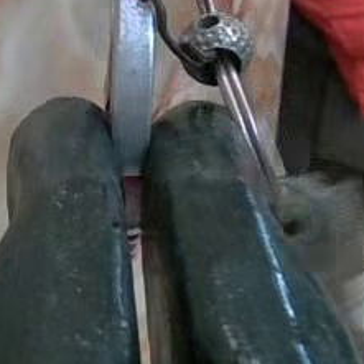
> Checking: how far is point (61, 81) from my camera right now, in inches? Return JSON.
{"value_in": 9.4}
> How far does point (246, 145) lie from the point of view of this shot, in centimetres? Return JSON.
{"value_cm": 9.0}
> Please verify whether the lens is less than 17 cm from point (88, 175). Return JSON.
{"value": true}
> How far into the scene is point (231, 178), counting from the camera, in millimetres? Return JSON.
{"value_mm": 79}
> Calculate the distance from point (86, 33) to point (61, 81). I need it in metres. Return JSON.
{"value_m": 0.023}
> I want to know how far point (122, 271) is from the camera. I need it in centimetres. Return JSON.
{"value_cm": 6.5}
